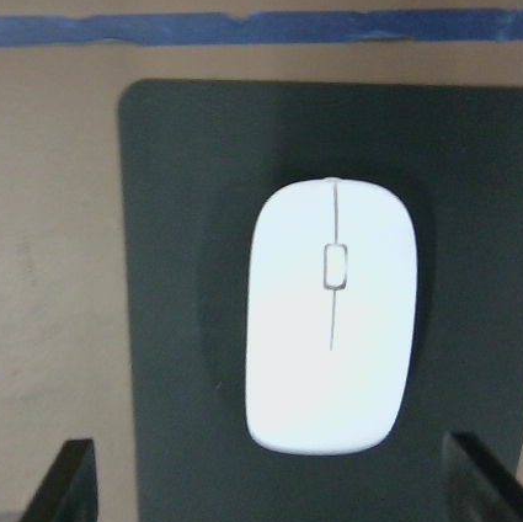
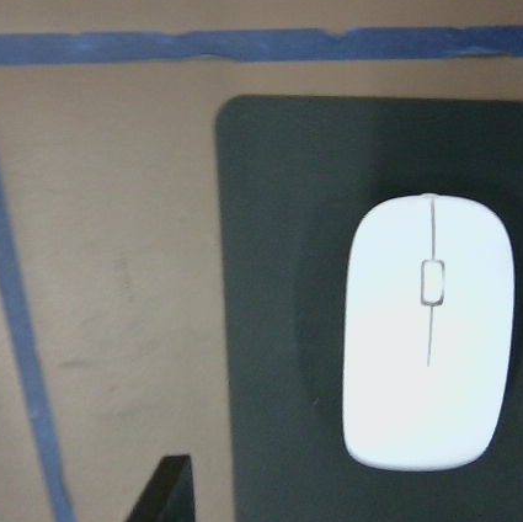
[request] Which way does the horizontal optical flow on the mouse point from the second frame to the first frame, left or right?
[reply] Left.
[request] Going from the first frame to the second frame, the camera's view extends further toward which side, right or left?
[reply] Left.
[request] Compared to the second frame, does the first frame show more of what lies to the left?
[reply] No.
